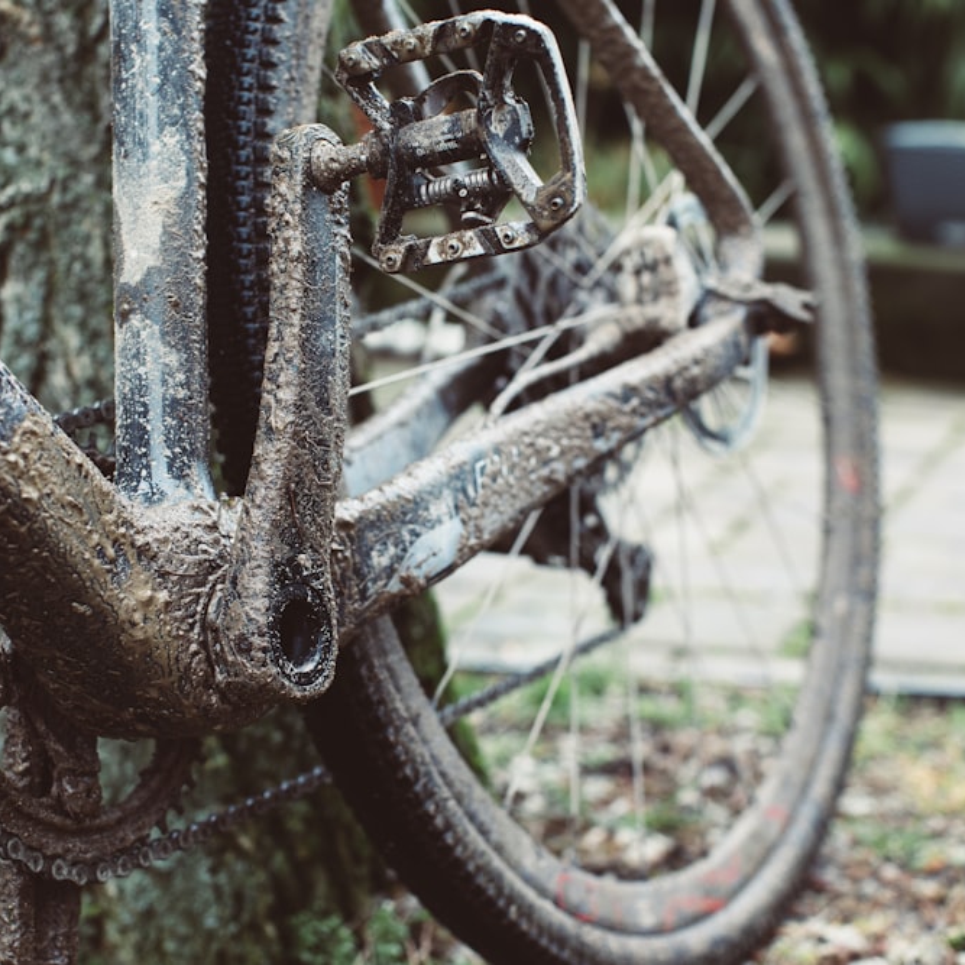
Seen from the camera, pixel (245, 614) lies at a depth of 96.2 cm.
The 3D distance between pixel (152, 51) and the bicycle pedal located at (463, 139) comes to 14.6 cm.
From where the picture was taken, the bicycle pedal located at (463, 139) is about 94.5 cm away.
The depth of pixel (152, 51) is 100.8 cm.
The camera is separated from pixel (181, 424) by 99.5 cm.
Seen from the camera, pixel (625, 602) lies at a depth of 134.5 cm.
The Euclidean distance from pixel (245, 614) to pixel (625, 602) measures 42.2 cm.
